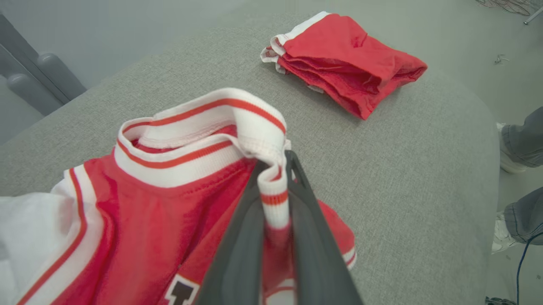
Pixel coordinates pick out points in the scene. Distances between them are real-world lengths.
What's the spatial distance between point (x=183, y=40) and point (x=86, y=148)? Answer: 13.0 centimeters
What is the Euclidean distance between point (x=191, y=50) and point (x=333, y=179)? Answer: 17.4 centimeters
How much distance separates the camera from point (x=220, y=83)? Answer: 18.1 centimeters
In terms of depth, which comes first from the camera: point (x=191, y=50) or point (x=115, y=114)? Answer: Point (x=115, y=114)
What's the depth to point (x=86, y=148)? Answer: 13.9 centimeters
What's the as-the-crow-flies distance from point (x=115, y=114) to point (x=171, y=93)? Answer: 4.4 centimeters
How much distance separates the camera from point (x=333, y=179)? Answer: 16.6 centimeters
